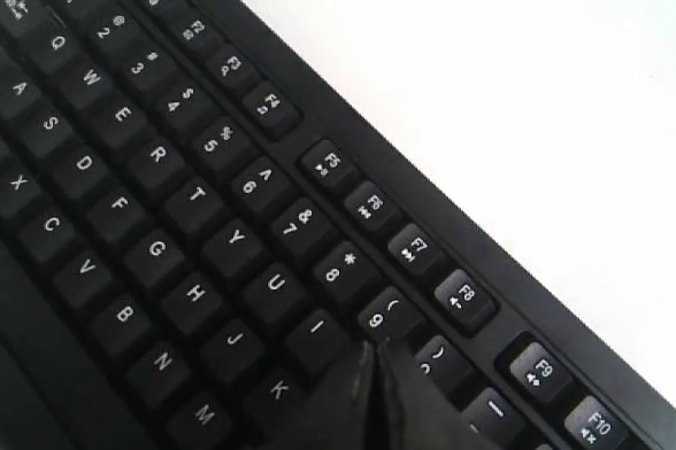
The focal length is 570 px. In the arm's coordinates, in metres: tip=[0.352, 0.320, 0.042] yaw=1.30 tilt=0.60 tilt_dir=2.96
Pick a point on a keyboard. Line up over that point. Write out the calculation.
Keyboard: at (208, 218)
Spot straight below the gripper: (377, 407)
Gap right in the image ≈ -0.051 m
Gap up in the image ≈ 0.054 m
Image right, in the arm's axes = (cos(yaw), sin(yaw)) = (cos(1.30), sin(1.30)) = (0.267, 0.964)
Image up, in the arm's axes = (-sin(yaw), cos(yaw)) = (-0.964, 0.267)
Move = gap right × image right + gap up × image up = -0.051 × (0.267, 0.964) + 0.054 × (-0.964, 0.267) = (-0.066, -0.035) m
Goal = tip + move = (0.352, 0.320) + (-0.066, -0.035) = (0.286, 0.285) m
Length of the move = √((-0.066)² + (-0.035)²) = 0.075 m
Lined up already (within 0.02 m)? 0.075 ≥ 0.02, so no
